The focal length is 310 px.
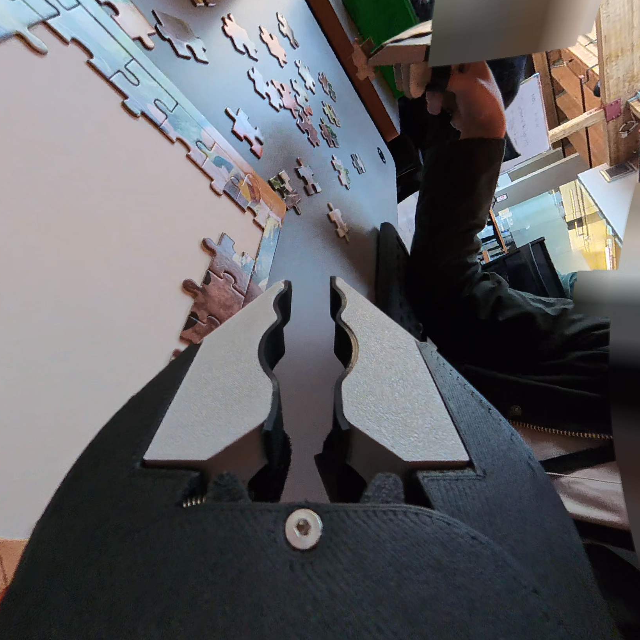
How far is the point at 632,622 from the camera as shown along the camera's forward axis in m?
0.275

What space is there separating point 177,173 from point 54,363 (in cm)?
13.3

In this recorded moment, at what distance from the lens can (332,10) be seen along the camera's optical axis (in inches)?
22.04

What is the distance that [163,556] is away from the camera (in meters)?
0.048

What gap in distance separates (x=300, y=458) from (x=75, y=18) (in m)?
0.293

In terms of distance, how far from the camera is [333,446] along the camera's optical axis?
0.241m

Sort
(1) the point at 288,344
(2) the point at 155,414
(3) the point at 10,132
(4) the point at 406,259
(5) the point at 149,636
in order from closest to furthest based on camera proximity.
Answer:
1. (5) the point at 149,636
2. (2) the point at 155,414
3. (3) the point at 10,132
4. (1) the point at 288,344
5. (4) the point at 406,259

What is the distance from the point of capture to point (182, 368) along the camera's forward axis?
0.086 meters

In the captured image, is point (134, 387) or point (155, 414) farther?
point (134, 387)

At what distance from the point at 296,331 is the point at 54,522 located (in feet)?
0.655

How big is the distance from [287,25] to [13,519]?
22.05 inches

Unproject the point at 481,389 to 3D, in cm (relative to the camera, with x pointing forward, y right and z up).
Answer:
(43.4, 21.9, -9.3)

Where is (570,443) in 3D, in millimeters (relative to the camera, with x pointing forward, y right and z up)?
(368, 284, -138)

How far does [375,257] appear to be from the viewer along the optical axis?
43.9 cm

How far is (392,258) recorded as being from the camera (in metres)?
0.437

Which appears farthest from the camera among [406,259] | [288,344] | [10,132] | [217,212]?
[406,259]

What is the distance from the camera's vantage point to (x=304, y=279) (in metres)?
0.280

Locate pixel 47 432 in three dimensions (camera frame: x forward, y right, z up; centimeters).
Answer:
(11.5, -10.0, -4.1)

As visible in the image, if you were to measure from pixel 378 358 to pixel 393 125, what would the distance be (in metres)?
0.784

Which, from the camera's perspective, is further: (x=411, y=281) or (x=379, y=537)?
(x=411, y=281)

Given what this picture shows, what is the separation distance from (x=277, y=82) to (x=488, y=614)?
43.7 cm

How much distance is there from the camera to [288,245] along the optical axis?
27.6 centimetres

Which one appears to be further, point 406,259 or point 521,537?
point 406,259
